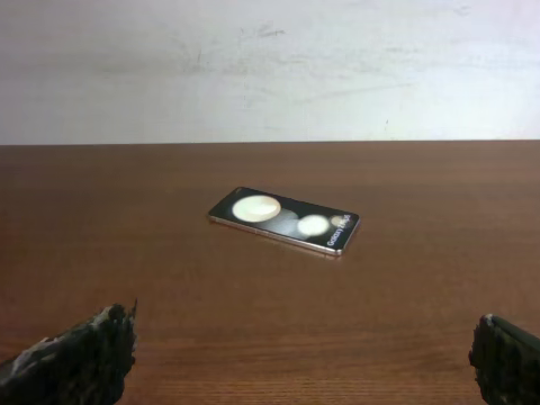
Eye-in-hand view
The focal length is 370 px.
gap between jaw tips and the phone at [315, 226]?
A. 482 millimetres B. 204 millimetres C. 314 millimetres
C
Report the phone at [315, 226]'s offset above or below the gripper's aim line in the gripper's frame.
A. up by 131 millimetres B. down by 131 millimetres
B
